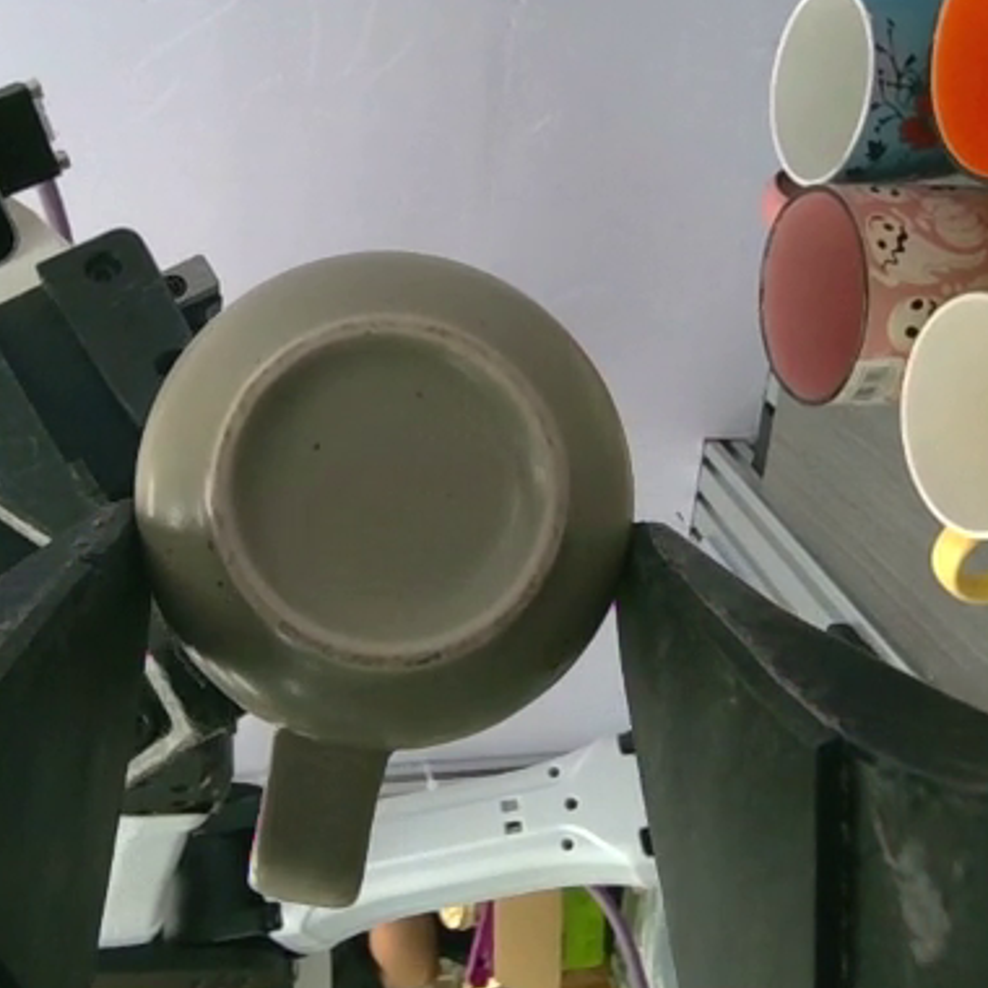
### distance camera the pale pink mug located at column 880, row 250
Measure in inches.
Around 15.8 in.

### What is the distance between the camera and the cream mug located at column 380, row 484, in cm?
It's 12.9 cm away.

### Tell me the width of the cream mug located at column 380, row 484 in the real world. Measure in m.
It's about 0.057 m across.

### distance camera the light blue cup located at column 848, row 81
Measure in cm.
The depth is 44.6 cm.

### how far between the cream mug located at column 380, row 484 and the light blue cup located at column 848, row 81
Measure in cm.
38.8 cm or so.

